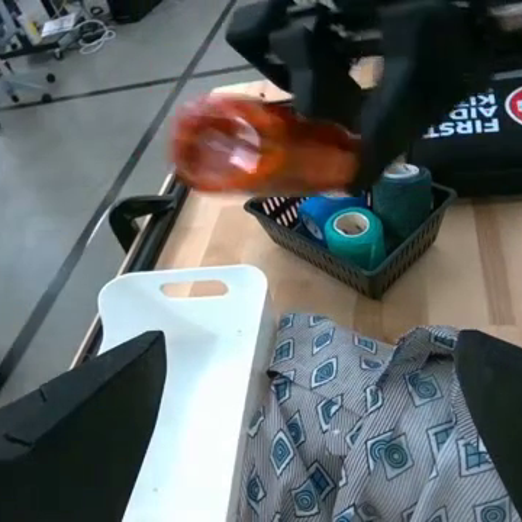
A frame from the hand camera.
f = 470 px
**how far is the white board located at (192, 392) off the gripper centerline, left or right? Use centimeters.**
left 7.4 cm

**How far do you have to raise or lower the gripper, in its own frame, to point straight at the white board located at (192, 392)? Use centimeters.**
down 16.3 cm

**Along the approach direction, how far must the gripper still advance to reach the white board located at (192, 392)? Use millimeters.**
about 214 mm

